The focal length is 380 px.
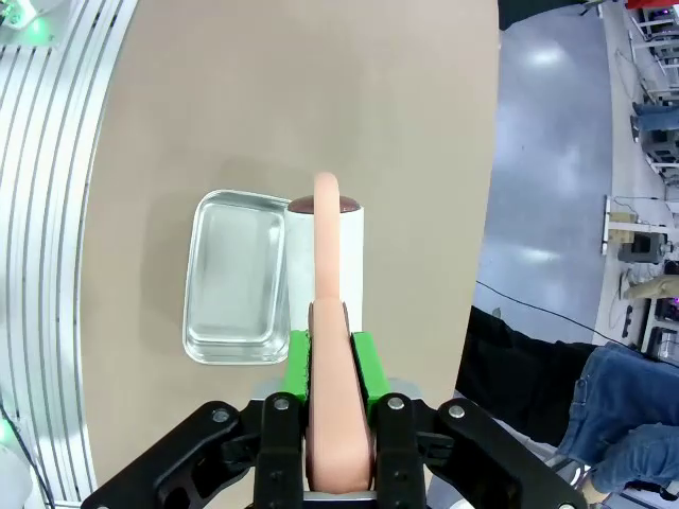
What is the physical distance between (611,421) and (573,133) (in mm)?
2029

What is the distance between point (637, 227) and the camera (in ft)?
8.187

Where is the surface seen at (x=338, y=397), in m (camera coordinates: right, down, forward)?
(-0.001, 0.041, 0.111)

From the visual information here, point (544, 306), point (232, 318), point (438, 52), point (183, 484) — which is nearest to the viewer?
point (183, 484)

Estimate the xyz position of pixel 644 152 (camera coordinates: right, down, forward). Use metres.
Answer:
(3.013, -1.089, 2.845)

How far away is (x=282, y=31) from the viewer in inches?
16.86

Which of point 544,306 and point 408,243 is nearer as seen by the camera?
point 408,243

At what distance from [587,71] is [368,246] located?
2.784m

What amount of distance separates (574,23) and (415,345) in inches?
114.35

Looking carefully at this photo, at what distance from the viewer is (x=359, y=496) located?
0.248ft

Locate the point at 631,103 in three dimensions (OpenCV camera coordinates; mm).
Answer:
(2750, -1499, 2656)

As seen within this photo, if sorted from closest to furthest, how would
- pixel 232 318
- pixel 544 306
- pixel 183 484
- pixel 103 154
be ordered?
pixel 183 484, pixel 103 154, pixel 232 318, pixel 544 306

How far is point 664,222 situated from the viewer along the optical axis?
9.813 feet

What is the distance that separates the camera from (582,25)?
7.024ft

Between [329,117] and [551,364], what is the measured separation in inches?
34.81

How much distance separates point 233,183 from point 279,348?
0.196 m

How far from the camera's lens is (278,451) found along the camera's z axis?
0.086m

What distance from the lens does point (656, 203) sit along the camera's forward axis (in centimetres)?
287.5

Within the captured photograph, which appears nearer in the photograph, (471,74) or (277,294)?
(277,294)

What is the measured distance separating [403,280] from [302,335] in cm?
42.6

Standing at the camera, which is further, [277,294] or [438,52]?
[438,52]

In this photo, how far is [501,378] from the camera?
1.042 metres

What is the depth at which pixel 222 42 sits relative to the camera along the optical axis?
396 millimetres
